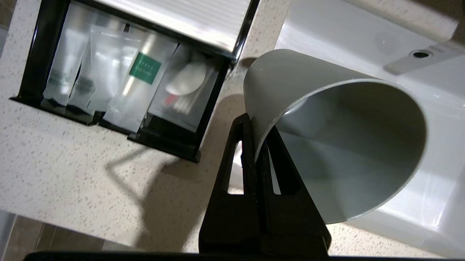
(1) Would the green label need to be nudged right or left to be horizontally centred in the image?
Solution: right
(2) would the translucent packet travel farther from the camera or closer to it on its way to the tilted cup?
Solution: closer
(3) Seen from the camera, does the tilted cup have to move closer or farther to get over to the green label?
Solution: farther
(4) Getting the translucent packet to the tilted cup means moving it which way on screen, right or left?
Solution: right
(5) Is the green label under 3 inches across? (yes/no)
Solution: yes
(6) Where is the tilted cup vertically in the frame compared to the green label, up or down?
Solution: down
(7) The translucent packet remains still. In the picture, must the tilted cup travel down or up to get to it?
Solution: up
